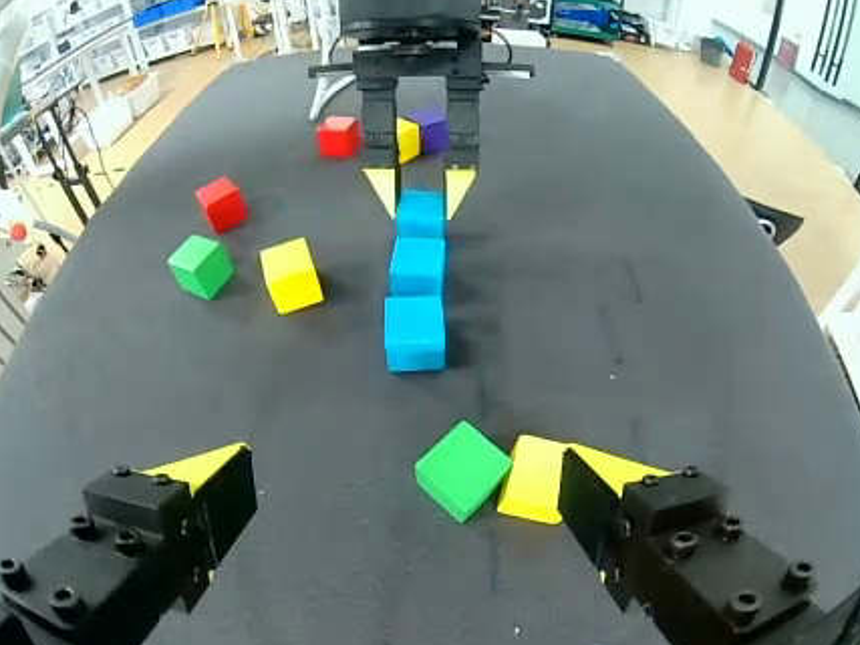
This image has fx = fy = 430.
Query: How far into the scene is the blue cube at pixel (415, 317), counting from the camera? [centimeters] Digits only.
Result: 22
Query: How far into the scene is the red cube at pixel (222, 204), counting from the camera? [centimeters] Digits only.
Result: 30
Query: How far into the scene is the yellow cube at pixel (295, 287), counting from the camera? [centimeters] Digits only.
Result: 25
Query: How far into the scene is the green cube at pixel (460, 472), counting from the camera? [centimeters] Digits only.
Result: 16
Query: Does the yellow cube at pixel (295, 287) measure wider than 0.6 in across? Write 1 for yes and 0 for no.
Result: 1
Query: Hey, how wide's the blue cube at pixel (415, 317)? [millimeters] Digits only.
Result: 29
